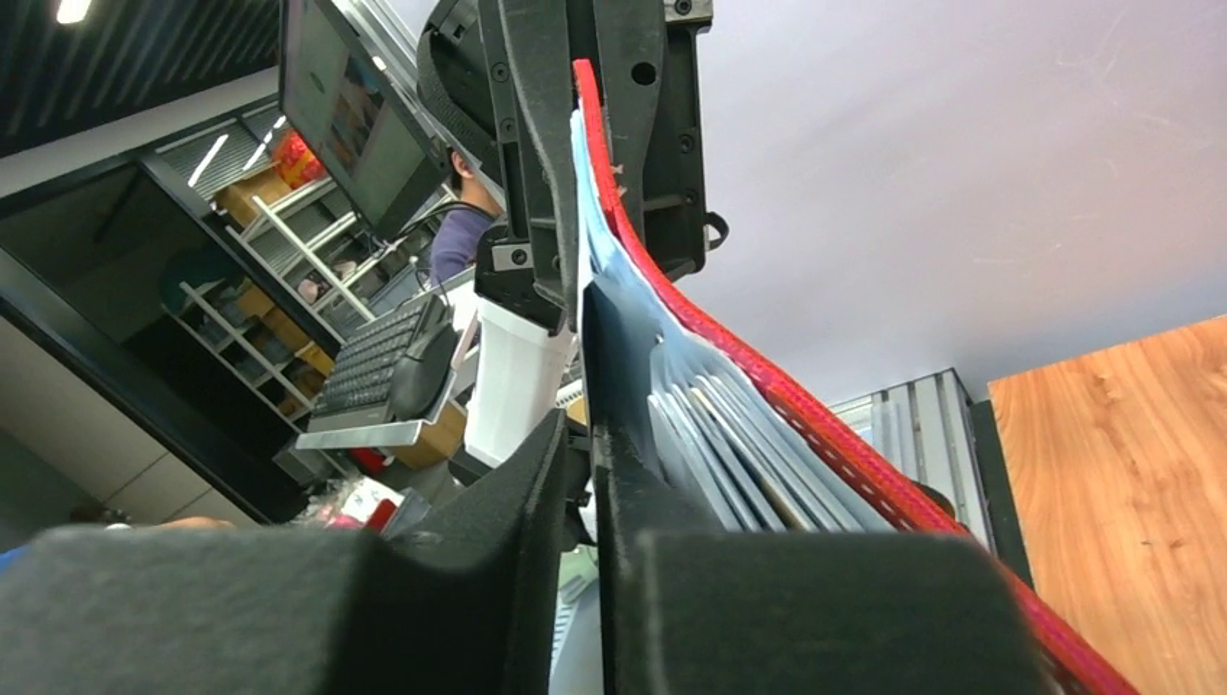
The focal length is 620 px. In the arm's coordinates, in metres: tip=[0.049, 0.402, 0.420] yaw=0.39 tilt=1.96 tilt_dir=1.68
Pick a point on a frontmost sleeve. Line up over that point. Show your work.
Frontmost sleeve: pixel (582, 217)
Spot straight below the gripper: below the image
Error right in the image ≈ 0.029 m
Error up in the image ≈ -0.004 m
Image right, in the arm's axes = (cos(yaw), sin(yaw)) = (cos(0.39), sin(0.39)) = (0.925, 0.380)
Image up, in the arm's axes = (-sin(yaw), cos(yaw)) = (-0.380, 0.925)
Move = error right · image right + error up · image up = 0.029 · (0.925, 0.380) + (-0.004) · (-0.380, 0.925) = (0.028, 0.007) m
Target = tip + move = (0.049, 0.402) + (0.028, 0.007) = (0.077, 0.409) m
Length of the move = √(0.028² + 0.007²) = 0.029 m
Already lined up (within 0.02 m)? 0.029 ≥ 0.02, so no
